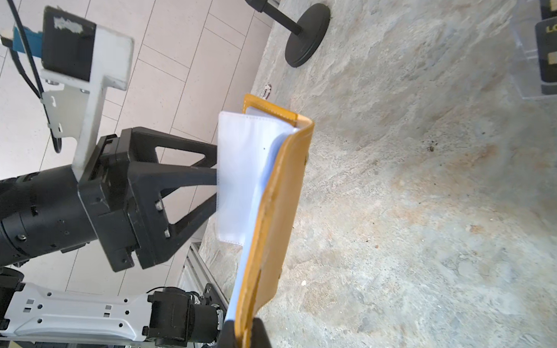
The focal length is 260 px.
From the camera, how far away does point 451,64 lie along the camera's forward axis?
0.30 m

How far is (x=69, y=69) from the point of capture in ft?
0.47

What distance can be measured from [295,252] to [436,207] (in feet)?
0.65

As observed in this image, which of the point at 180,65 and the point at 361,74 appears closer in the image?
the point at 361,74

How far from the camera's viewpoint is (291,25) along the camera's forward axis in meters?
0.55

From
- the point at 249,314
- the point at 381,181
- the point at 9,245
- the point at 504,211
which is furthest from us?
the point at 381,181

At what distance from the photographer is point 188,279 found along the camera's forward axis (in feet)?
2.28

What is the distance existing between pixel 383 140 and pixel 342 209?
94mm

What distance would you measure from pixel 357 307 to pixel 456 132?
19.4cm

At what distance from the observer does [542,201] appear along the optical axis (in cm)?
21.9

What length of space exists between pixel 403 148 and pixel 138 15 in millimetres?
662

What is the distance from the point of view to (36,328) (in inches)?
12.47

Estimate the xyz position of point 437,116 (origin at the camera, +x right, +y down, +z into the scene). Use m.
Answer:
(0.160, -0.055, 0.297)

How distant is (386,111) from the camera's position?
13.77 inches

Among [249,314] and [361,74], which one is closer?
[249,314]

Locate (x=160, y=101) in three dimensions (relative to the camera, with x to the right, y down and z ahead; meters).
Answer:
(-0.324, -0.183, 0.666)

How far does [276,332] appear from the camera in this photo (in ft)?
1.25

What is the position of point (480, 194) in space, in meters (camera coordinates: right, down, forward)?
(0.168, 0.017, 0.248)

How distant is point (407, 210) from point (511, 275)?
0.293ft

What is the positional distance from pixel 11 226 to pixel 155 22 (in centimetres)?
63.5

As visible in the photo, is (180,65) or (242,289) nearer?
(242,289)

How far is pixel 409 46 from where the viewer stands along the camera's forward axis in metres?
0.35

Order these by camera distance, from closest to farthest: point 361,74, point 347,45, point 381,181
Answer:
1. point 381,181
2. point 361,74
3. point 347,45
